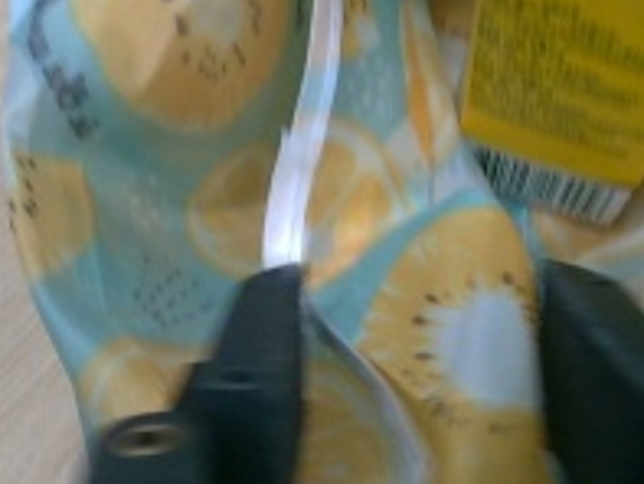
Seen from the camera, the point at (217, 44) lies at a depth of 13.0 centimetres.
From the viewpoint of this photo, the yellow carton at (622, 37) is 11.1 centimetres away.
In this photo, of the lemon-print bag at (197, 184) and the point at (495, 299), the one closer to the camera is the point at (495, 299).
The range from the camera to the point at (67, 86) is 9.8 centimetres.
